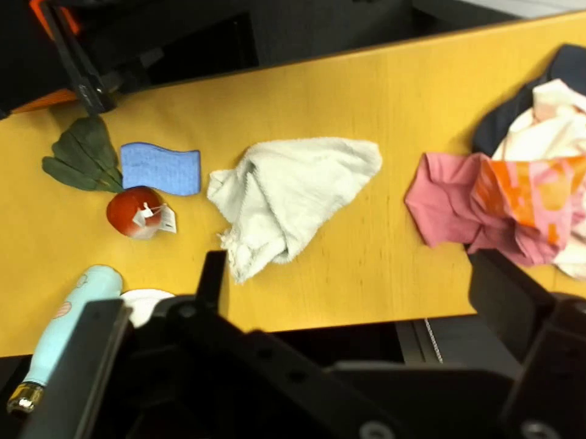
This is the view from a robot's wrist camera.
Operator: How much distance separates the camera from the point at column 585, row 49? Reply in plain English.
Robot: Roughly 54.1 centimeters.
Operator: Determine whether the point at column 469, row 327 is located at a distance greater than 40 centimeters from the camera.
Robot: Yes
Operator: Guess how far the point at column 143, row 24 is from the lens. Reply in plain English.
Robot: I'd say 41.1 centimeters.
Operator: Check if the point at column 13, row 169 is closer to camera than the point at column 368, row 37.
Robot: Yes
Operator: Report the depth value at the point at column 146, row 89. Reply in plain English.
Robot: I'd estimate 59.4 centimeters.
